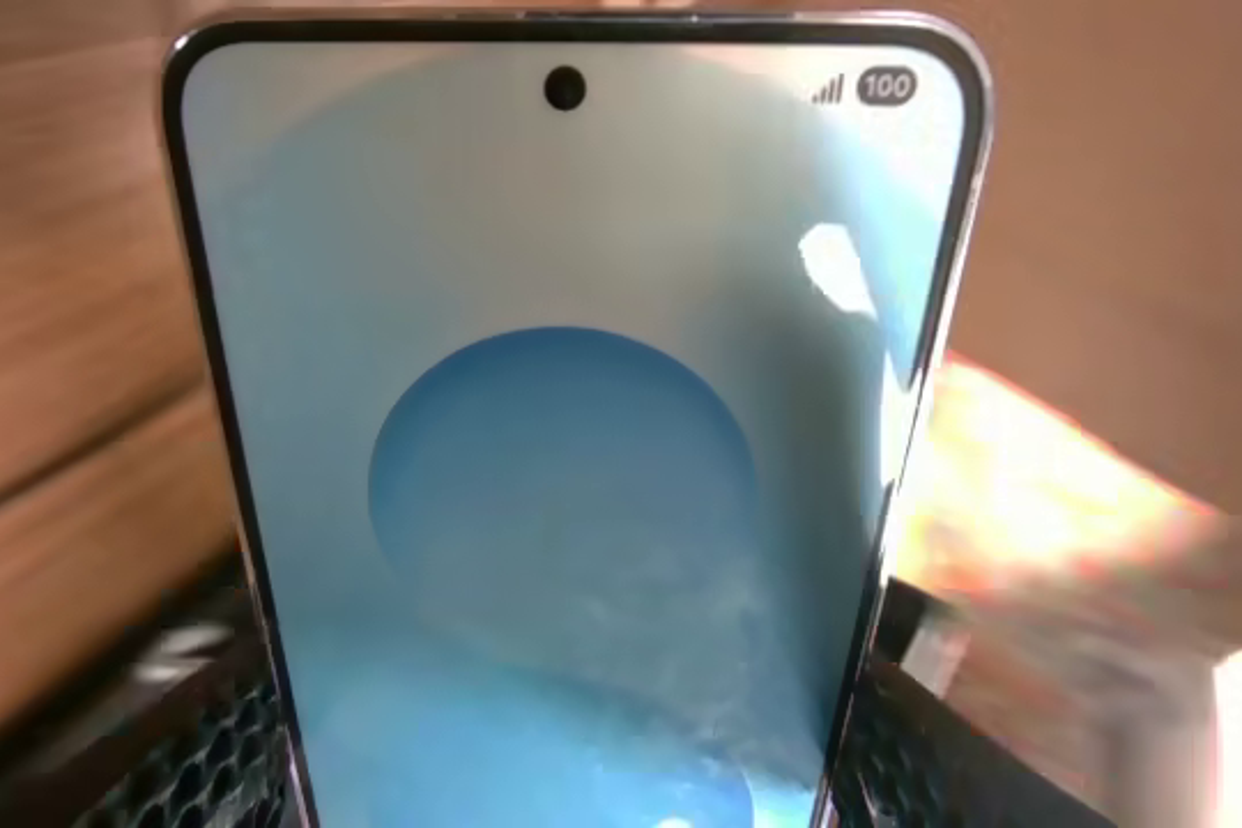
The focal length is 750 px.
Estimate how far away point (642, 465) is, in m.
0.081
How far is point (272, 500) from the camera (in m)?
0.082
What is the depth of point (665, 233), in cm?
7.0
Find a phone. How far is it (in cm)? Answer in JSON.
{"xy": [573, 233], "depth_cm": 7.0}
